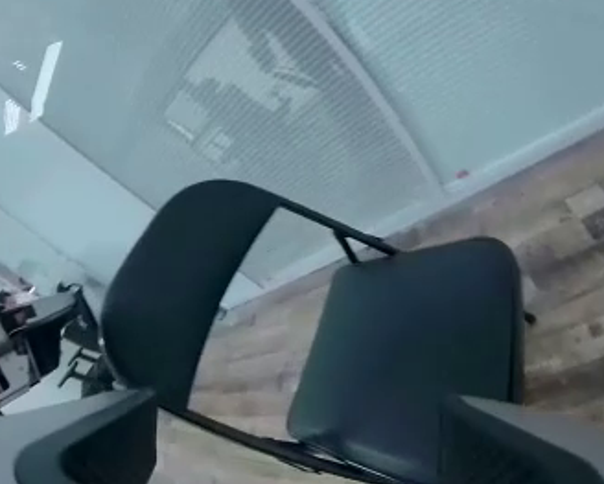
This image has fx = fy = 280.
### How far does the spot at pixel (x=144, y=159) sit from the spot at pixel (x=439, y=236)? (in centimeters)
135.4 cm

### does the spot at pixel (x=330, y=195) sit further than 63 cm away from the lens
Yep

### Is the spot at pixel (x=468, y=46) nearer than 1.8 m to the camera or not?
Yep

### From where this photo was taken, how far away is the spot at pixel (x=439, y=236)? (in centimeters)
107.1 cm

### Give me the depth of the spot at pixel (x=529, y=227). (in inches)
31.6 in

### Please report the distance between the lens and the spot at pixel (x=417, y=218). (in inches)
47.3 in

